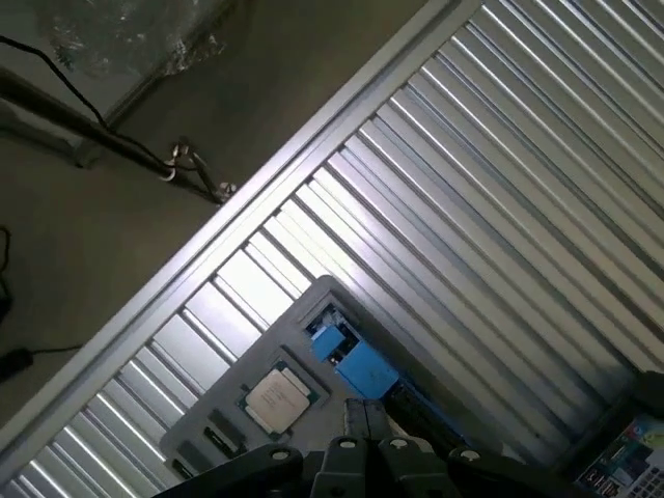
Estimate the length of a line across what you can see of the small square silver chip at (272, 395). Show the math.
Actual size ≈ 4.3 cm
Opposite edges: (259, 382), (296, 419)
Apparent size = √((296 − 259)² + (419 − 382)²) = 52 px
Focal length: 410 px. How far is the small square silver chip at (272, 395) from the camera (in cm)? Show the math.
Distance = focal length × actual size ÷ apparent size = 410 × 4.3 ÷ 52 = 33.9 cm
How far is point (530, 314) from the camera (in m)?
0.352
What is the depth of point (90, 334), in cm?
116.8
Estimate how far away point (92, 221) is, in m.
1.181
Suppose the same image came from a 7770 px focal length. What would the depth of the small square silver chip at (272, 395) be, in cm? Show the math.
Distance = focal length × actual size ÷ apparent size = 7770 × 4.3 ÷ 52 = 642.5 cm
